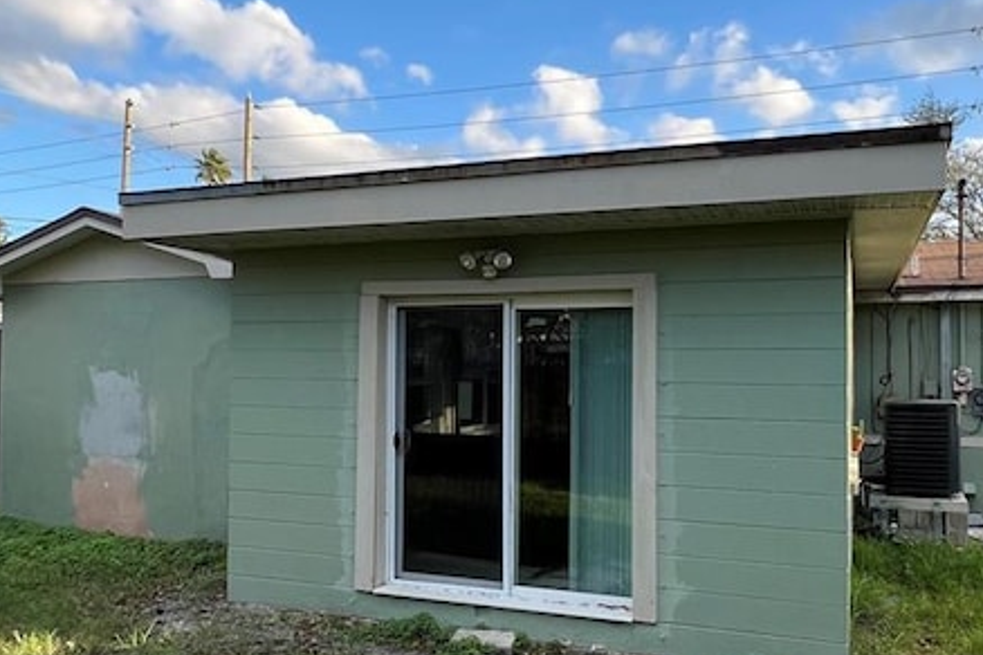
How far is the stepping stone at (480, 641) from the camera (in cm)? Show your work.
Endpoints: (451, 637), (516, 643)
Real size ≈ 35.9 cm
Apparent size = √((516 - 451)² + (643 - 637)²) = 65 px
Focal length ≈ 860 px
Distance from the camera = focal length × real size / apparent size = 860 × 35.9 / 65 = 475.0 cm
